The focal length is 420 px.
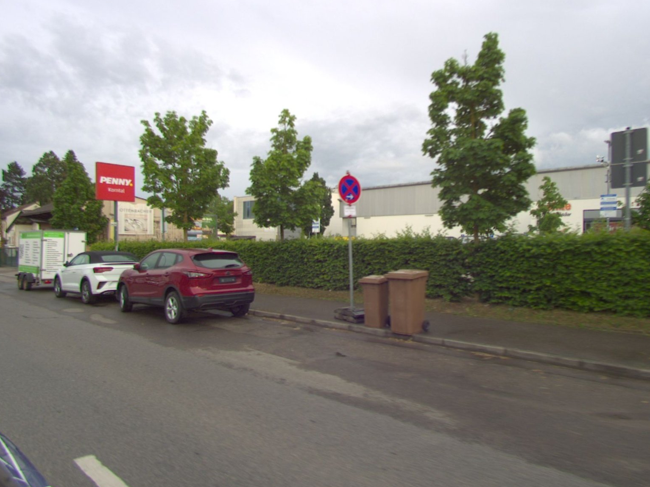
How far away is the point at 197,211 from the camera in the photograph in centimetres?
2041

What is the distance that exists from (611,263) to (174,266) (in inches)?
340

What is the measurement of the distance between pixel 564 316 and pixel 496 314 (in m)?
1.25

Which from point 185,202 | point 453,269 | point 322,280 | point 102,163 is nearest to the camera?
point 453,269

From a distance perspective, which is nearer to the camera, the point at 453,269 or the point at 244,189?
the point at 453,269

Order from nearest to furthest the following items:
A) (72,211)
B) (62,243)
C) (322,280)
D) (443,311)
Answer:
(443,311), (322,280), (62,243), (72,211)

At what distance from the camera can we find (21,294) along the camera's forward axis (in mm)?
15574

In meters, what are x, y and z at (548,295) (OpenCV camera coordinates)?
(4.55, 1.03, 8.41)

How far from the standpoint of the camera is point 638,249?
23.9ft

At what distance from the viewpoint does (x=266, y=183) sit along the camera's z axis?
44.2ft

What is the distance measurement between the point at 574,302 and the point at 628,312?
89cm

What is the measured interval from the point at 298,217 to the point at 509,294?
759 cm

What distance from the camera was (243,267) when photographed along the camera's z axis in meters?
9.61

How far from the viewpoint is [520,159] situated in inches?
343

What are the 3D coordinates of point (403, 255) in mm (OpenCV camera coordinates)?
(2010, 298, 10660)

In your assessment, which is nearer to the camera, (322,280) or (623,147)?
(623,147)

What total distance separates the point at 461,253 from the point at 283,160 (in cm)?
708

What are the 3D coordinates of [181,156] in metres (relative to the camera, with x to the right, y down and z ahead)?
(-6.14, -3.65, 18.45)

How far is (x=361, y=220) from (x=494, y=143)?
48049mm

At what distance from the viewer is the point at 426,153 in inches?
395

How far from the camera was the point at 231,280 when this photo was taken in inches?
365

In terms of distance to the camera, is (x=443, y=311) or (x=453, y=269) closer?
(x=443, y=311)

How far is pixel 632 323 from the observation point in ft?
23.4
